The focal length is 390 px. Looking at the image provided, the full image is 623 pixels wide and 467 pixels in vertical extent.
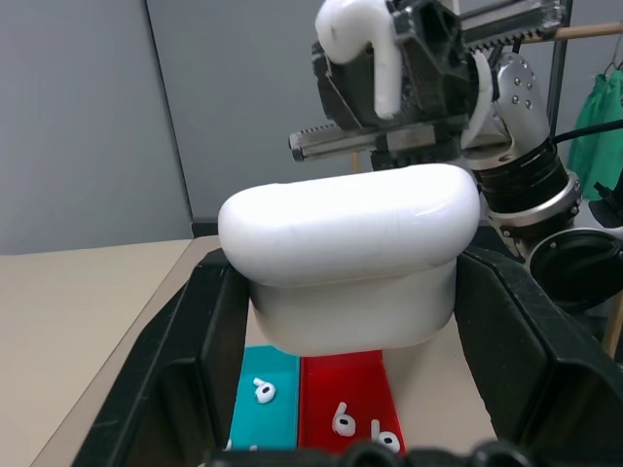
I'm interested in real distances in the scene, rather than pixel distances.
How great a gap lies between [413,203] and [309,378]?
27.9 centimetres

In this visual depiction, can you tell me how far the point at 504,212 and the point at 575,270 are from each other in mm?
62

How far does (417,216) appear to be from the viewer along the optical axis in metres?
0.071

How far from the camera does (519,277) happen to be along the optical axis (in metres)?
0.073

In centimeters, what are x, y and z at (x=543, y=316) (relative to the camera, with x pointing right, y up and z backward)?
(3.9, -1.3, -6.3)

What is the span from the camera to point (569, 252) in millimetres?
264

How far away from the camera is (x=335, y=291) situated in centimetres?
8.6

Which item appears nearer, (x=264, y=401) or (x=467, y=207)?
(x=467, y=207)

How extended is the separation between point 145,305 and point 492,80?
1.457 ft

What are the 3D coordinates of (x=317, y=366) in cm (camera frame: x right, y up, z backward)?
(0.5, -11.2, -33.1)

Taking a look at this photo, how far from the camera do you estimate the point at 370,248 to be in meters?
0.072

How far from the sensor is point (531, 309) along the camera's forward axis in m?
0.065

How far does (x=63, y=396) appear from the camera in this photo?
1.117ft

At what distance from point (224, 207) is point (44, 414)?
1.172 ft

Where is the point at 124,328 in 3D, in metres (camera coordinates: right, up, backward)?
(-0.214, -0.105, -0.435)

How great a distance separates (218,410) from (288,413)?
9.52 inches

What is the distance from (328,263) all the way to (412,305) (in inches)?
1.03

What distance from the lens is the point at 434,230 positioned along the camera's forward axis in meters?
0.071

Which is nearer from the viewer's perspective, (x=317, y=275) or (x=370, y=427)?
(x=317, y=275)

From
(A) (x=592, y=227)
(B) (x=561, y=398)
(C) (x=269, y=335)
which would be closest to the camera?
(B) (x=561, y=398)

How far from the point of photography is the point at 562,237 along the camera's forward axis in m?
0.268

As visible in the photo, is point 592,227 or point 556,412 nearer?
point 556,412

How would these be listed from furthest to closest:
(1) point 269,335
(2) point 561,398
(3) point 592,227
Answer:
1. (3) point 592,227
2. (1) point 269,335
3. (2) point 561,398
